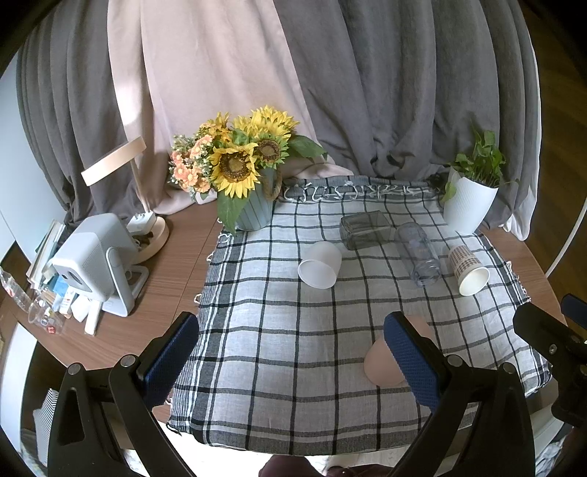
Please tell me the depth of the pink cup at <379, 363> as seen from the camera. (Unit: centimeters) Digits only.

24.0

depth of the white cup at <320, 264>
(Unit: centimeters) Digits only.

36.6

Is the wooden table at <176, 278> more in the foreground than the point at <424, 253>?

no

Is the point at <460, 280> more remote from the camera than the point at <357, 128>?

no

How far into the scene is the point at <364, 99>, counting from the camera? (Unit: centimeters) Digits only.

42.0

Determine whether the point at <276, 79> or the point at <344, 369> is closer to the camera.

point at <344, 369>

is the point at <174, 131> further away than 27 cm from cam

yes

Please compute the straight-line distance between the wooden table at <176, 278> and the pink cup at <379, 363>. (Unit: centimeters) Digits only.

43.1

